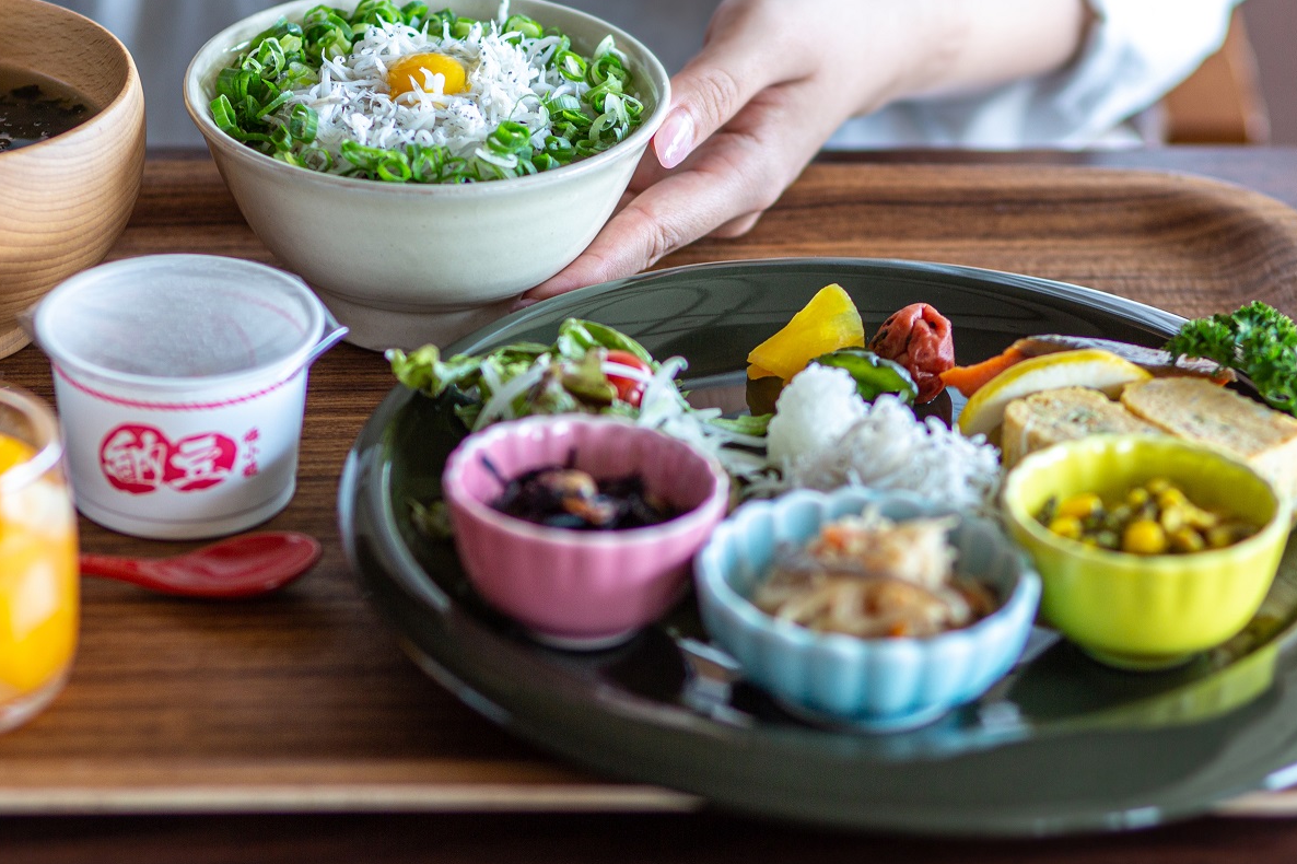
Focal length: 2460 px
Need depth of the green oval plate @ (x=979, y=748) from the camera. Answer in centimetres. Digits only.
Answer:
52.2
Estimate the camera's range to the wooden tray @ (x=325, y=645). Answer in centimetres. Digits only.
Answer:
57.2
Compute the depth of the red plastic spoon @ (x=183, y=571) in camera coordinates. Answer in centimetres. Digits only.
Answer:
58.9
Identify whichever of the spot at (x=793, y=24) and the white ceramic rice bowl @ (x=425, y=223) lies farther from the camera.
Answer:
spot at (x=793, y=24)
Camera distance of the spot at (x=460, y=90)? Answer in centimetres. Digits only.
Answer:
68.8
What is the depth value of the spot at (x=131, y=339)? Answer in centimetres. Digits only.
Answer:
61.9
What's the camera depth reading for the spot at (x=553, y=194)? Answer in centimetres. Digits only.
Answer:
64.9
